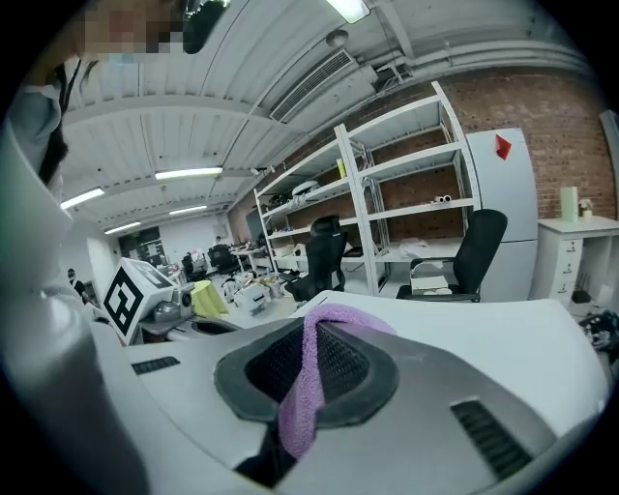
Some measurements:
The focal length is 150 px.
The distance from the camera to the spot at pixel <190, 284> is 132.8 centimetres.
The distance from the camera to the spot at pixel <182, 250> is 473.1 centimetres.
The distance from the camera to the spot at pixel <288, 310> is 189.2 centimetres.
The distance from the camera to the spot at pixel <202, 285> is 136.6 centimetres.
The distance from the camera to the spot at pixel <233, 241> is 625.3 centimetres.
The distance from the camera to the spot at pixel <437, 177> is 124.4 centimetres.
